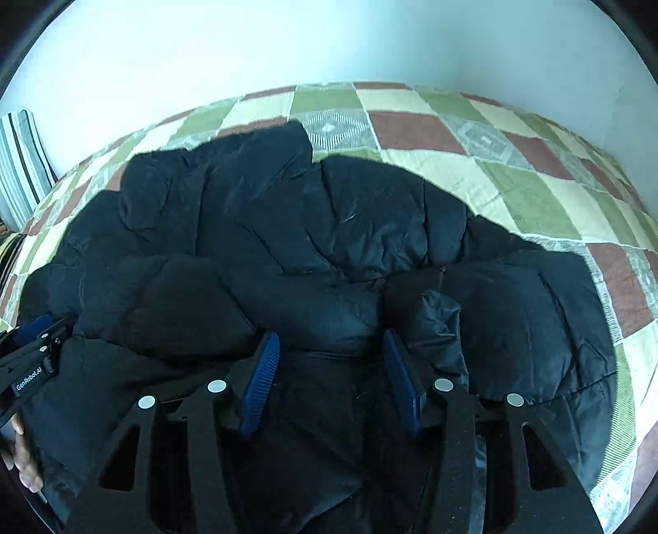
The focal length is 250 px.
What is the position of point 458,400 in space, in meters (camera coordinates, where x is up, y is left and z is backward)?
(-0.038, -0.038, -0.062)

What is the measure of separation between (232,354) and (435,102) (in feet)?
1.38

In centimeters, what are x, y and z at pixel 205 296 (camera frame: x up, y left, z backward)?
(-1.0, 6.3, -11.6)

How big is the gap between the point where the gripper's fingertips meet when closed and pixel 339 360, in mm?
20

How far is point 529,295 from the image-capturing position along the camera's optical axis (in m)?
0.09

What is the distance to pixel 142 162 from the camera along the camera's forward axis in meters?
0.20

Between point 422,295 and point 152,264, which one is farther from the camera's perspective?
point 152,264

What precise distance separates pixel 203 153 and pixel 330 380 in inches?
8.58

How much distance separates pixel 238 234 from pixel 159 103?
1.830ft

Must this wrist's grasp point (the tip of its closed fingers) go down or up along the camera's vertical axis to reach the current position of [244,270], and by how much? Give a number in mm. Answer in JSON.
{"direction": "up", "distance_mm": 39}

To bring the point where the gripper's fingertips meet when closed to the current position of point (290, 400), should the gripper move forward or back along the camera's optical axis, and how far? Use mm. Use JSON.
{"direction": "back", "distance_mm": 34}

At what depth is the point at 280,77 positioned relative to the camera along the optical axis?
0.37 meters

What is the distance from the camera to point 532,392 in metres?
0.07

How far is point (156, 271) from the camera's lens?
12.6cm

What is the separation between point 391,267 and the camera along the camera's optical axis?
0.421ft

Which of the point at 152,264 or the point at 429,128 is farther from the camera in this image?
the point at 429,128

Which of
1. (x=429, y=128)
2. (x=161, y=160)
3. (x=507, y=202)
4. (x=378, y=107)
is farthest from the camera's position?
(x=378, y=107)

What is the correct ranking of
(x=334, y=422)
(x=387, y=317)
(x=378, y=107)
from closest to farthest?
(x=334, y=422)
(x=387, y=317)
(x=378, y=107)

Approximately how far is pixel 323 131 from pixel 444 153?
0.13 meters

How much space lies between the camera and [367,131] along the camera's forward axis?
0.804ft

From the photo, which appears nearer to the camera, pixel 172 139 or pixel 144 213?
pixel 144 213

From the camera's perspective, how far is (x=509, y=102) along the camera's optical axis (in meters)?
0.35

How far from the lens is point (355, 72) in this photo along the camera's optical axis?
0.36 m

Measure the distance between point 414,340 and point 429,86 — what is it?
1.633 feet

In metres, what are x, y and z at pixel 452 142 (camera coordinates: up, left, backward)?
(0.150, -0.136, -0.233)

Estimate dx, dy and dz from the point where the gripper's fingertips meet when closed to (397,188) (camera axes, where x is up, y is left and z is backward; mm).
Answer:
(91, -40, -19)

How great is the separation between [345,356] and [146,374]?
10.0cm
